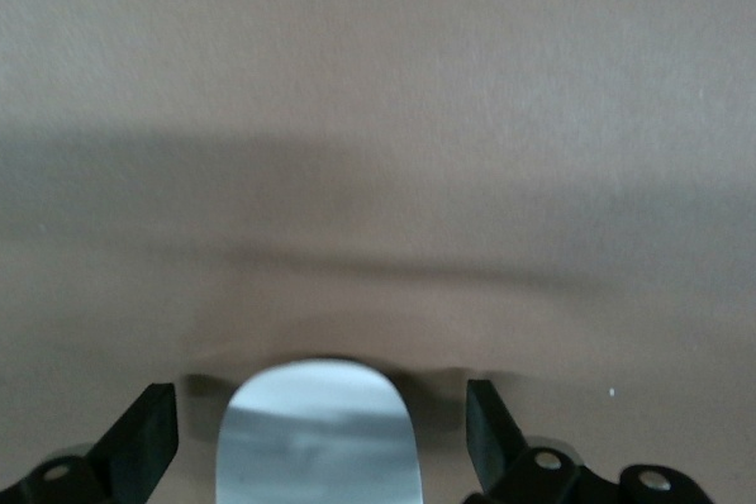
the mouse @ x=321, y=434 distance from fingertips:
19 mm.
